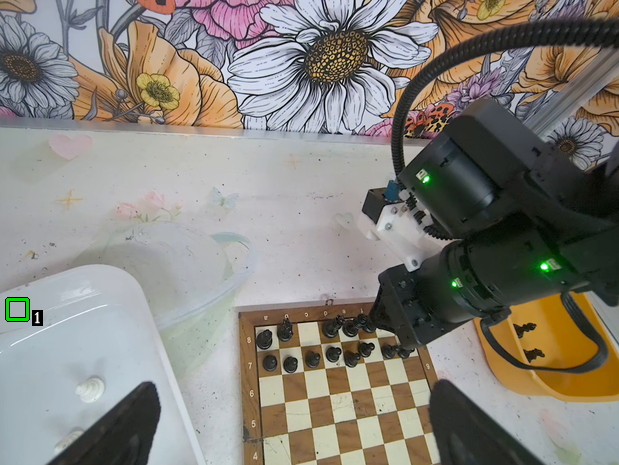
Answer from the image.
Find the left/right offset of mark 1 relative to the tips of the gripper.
left by 25.6 cm
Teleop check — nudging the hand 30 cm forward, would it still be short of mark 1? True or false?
false
